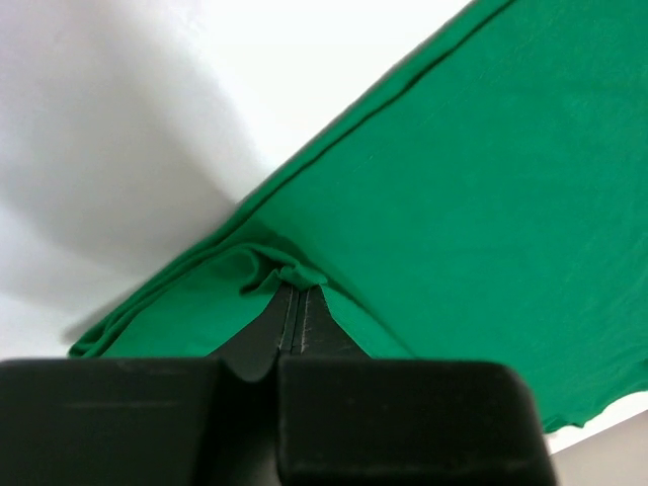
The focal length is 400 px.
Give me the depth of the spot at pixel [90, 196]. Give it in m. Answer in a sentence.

The spot at pixel [90, 196] appears at a camera distance of 0.125 m.

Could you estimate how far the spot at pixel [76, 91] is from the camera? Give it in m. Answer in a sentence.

The depth at the spot at pixel [76, 91] is 0.103 m.

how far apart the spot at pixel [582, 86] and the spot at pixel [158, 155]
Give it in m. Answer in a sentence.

The spot at pixel [158, 155] lies at a distance from the spot at pixel [582, 86] of about 0.146 m.

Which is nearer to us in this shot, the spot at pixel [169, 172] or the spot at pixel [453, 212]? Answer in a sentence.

For the spot at pixel [169, 172] versus the spot at pixel [453, 212], closer to the camera is the spot at pixel [169, 172].

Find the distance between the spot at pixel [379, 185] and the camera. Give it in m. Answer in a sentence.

The depth of the spot at pixel [379, 185] is 0.148 m.

